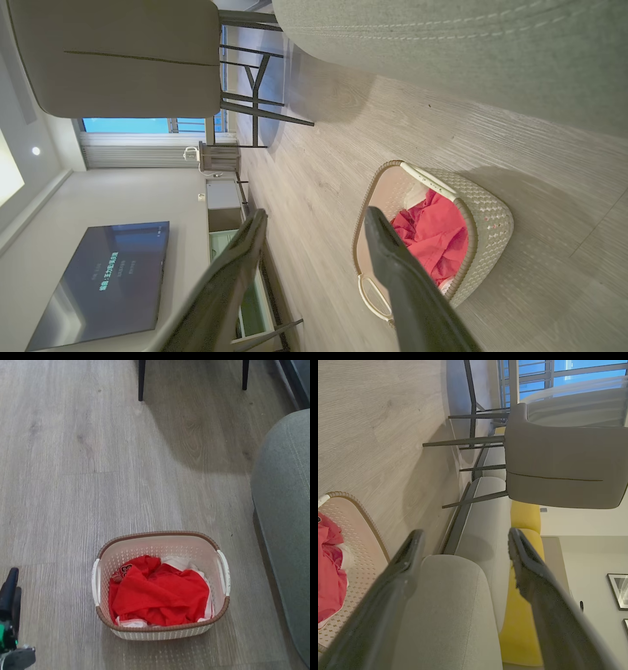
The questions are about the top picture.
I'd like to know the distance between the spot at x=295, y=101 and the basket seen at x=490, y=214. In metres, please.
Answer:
1.139 m
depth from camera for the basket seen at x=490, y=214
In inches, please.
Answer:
13.4 in
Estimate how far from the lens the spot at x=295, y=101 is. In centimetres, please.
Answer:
132.4 cm
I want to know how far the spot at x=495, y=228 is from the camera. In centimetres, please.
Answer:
33.6 cm
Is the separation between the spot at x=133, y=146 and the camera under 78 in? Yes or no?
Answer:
no
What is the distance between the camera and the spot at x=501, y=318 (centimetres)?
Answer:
40.8 cm
